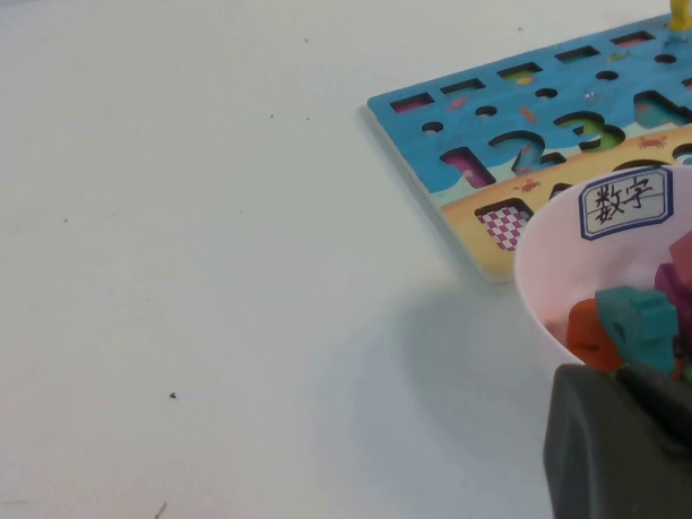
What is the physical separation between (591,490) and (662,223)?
8.61 inches

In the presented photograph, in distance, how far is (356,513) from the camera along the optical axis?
22.7cm

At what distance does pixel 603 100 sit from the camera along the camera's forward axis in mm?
397

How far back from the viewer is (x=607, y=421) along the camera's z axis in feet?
0.31

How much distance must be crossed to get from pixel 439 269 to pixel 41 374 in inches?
6.98

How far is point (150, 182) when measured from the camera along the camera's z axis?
0.40 m

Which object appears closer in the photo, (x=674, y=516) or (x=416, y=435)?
(x=674, y=516)

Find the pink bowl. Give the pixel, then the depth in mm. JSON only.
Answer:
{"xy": [537, 285], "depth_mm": 253}

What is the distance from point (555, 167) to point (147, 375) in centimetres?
22.3

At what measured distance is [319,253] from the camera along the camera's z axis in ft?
1.09

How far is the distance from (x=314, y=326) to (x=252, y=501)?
0.271ft

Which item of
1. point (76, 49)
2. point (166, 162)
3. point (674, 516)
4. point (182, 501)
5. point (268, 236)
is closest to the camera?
point (674, 516)

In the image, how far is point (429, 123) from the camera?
40.7cm

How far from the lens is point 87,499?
0.24 meters

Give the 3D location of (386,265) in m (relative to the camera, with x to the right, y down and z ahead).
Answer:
(0.019, 0.003, 0.319)

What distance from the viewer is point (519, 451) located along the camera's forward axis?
237 millimetres

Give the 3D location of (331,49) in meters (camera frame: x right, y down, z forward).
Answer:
(-0.010, -0.154, 0.507)

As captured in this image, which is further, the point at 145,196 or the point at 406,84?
the point at 406,84
